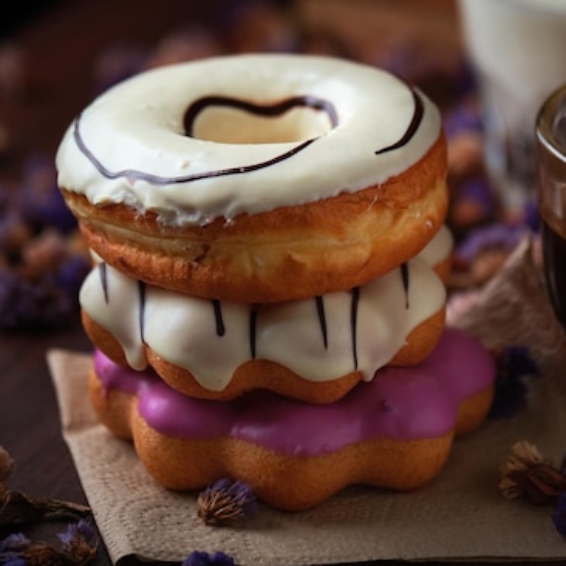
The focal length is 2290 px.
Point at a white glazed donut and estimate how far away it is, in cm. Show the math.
Position in the image: (257, 175)
Edge pixels: (59, 178), (443, 172)
Apparent size = √((443 − 59)² + (178 − 172)²) = 384 px
True size ≈ 8.8 cm
Distance = focal length × true size / apparent size = 2290 × 8.8 / 384 = 52.5 cm
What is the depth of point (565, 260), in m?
0.56
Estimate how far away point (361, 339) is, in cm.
53.0
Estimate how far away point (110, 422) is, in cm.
56.2
